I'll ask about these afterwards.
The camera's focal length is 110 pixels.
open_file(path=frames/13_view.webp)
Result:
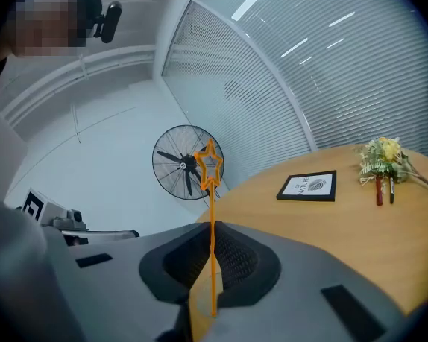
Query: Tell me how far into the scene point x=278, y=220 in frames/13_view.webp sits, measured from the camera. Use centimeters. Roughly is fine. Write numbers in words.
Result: thirty-one centimetres
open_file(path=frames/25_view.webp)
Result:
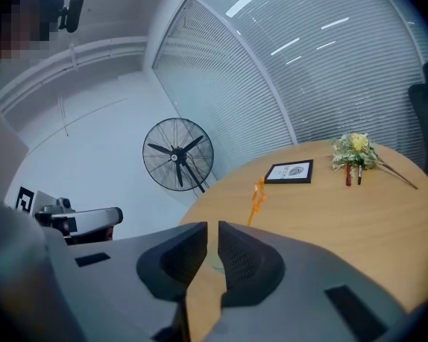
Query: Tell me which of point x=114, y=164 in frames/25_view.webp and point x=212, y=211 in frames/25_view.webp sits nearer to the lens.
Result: point x=212, y=211 in frames/25_view.webp
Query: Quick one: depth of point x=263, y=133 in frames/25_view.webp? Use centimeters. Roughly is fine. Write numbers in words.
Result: eighty-four centimetres
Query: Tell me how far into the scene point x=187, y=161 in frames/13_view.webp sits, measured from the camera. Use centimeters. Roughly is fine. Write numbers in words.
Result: one hundred eleven centimetres
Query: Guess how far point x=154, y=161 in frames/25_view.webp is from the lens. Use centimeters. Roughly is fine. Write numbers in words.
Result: one hundred thirteen centimetres
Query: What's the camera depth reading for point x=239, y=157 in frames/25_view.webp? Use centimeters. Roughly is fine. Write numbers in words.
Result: one hundred fourteen centimetres
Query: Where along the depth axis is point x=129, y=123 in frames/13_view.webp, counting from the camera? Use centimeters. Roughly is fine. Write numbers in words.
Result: one hundred twenty centimetres
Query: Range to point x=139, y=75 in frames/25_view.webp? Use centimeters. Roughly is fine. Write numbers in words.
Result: one hundred twenty-two centimetres
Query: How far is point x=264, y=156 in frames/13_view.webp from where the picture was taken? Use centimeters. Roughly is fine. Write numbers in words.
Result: ninety centimetres
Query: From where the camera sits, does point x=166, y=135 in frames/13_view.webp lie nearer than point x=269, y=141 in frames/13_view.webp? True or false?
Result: false
